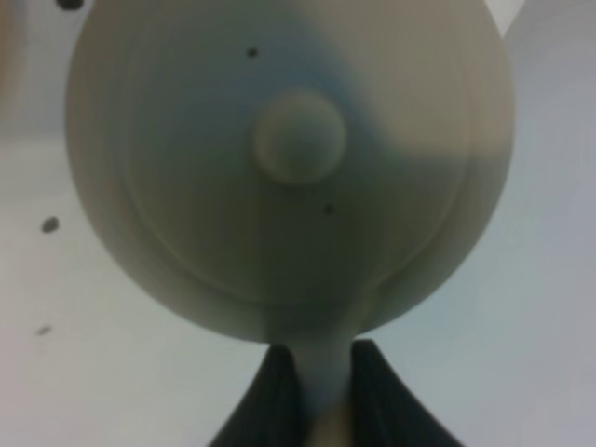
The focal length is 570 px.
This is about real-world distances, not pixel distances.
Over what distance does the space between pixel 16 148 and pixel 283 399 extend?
0.118 meters

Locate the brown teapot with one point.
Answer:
[290,167]

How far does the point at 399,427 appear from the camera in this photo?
0.083 metres

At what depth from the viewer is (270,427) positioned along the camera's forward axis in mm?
84

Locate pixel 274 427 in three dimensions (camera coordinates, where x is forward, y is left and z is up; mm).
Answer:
(84, 4, -30)

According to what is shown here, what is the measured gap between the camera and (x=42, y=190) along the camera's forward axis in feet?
0.585

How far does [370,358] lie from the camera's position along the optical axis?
4.14 inches

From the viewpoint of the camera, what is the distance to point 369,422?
3.54 inches

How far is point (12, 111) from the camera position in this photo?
6.16 inches

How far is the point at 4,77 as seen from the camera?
151 mm

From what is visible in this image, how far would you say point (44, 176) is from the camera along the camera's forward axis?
6.90 inches

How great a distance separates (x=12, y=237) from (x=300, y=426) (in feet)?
0.417

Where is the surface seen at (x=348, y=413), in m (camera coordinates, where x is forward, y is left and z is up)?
(0.110, -0.009, -0.037)
